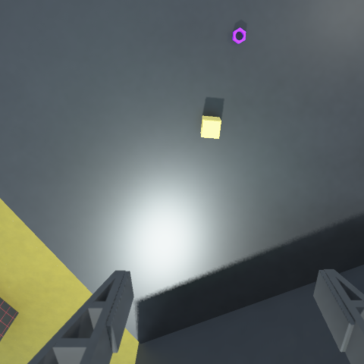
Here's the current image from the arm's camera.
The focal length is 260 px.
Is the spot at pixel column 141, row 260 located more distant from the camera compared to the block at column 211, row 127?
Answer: Yes
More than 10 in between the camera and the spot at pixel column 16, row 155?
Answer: Yes
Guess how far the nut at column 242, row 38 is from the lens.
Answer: 0.34 m
